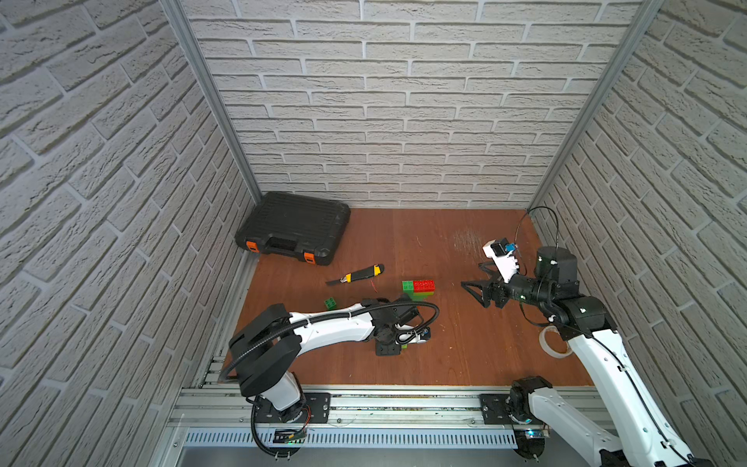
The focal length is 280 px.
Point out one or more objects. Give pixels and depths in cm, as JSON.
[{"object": "black plastic tool case", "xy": [314, 230], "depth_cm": 105.7}]
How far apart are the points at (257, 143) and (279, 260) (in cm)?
43.8
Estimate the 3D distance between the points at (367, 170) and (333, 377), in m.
0.746
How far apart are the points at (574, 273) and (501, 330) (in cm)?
44.8
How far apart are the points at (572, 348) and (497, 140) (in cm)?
76.7
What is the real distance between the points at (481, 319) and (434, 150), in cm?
62.7
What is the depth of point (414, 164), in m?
1.108
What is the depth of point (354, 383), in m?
0.796
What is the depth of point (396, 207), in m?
1.255
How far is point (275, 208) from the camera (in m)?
1.135
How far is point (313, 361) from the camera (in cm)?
83.3
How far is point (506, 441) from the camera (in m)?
0.717
